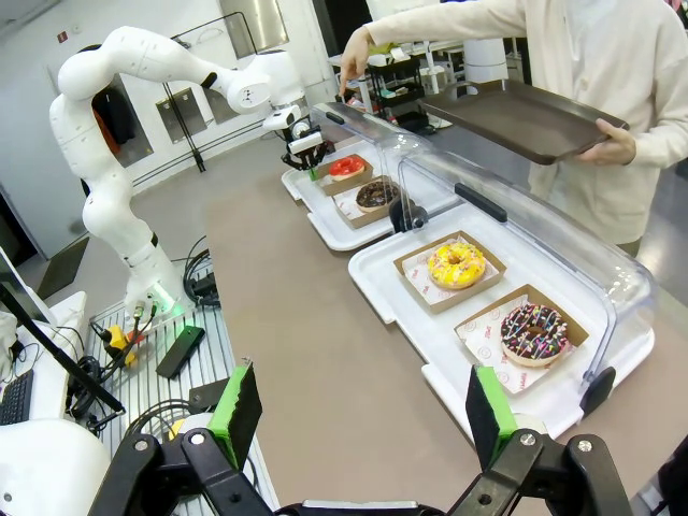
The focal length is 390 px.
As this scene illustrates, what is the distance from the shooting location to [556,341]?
44.2cm

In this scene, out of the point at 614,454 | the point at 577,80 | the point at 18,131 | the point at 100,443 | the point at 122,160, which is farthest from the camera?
the point at 122,160

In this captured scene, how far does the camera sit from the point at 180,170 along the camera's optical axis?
162.08 inches

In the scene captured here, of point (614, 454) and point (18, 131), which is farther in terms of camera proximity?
point (18, 131)

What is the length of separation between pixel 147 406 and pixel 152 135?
12.698 feet

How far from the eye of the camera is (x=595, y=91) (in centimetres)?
51.6

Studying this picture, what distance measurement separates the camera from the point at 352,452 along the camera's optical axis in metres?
0.453

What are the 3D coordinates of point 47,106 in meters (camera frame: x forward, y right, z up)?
(2.878, -2.991, 1.612)

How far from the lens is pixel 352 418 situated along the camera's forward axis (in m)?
0.489

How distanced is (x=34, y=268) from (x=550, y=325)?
4.799 m

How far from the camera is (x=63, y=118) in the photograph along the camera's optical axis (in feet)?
2.184

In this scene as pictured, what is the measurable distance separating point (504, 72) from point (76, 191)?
14.333 feet

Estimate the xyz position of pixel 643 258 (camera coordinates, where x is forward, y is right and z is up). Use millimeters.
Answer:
(1593, 1537, 43)

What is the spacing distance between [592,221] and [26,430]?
3.123 ft

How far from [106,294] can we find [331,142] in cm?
236.9

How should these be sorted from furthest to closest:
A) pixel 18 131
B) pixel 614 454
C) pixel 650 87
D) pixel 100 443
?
1. pixel 18 131
2. pixel 650 87
3. pixel 614 454
4. pixel 100 443

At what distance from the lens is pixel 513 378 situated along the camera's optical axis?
45.4 centimetres

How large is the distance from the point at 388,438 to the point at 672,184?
273.6 cm

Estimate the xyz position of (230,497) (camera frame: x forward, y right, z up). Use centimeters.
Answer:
(7.6, -2.6, -5.3)

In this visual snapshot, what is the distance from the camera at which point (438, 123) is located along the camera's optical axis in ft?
10.596

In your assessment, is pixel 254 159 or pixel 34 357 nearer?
pixel 34 357

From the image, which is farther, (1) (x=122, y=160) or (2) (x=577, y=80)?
(1) (x=122, y=160)

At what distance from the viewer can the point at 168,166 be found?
13.244 ft
